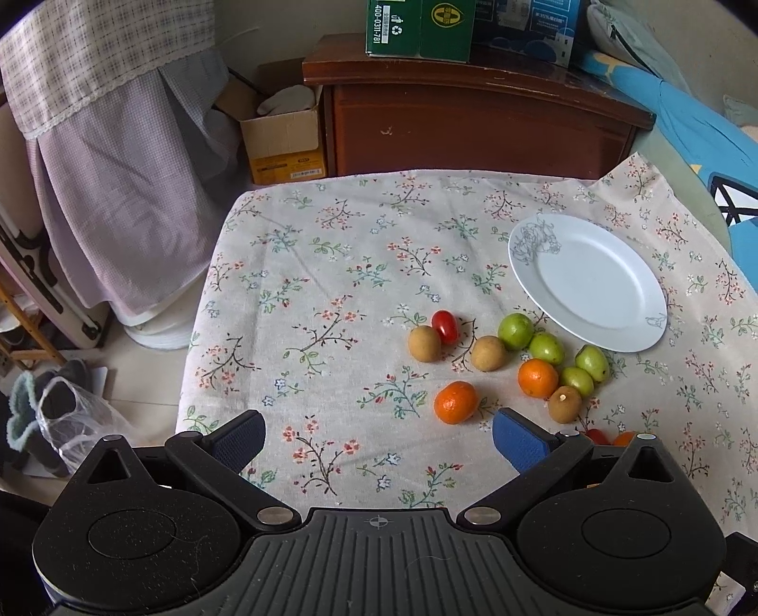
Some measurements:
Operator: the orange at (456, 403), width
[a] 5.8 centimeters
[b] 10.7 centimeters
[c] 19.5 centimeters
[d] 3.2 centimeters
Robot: [d]
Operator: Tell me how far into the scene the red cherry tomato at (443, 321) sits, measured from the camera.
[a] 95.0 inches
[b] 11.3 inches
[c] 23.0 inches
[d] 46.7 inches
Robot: [b]
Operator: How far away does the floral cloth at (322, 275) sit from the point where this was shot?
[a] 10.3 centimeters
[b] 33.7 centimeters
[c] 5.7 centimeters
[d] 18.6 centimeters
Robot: [b]
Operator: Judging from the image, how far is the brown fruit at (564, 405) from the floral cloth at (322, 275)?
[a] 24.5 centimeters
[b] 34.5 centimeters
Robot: [a]
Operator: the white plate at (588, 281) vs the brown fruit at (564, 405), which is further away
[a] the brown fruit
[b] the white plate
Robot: [b]
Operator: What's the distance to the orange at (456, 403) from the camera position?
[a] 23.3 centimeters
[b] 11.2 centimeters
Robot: [a]
